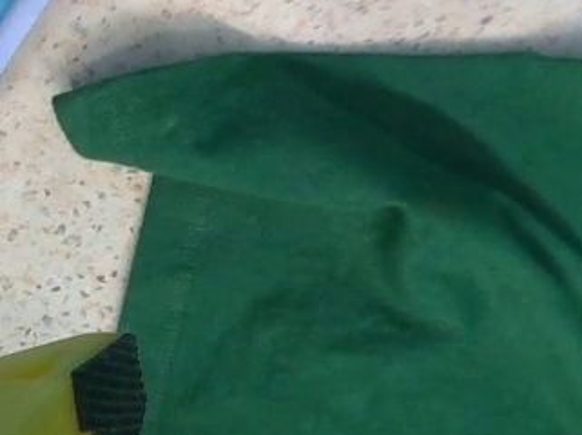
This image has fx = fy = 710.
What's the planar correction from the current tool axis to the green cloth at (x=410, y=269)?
1 centimeter to the right / 11 centimeters down.
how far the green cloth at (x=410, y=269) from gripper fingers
About 19 centimeters.
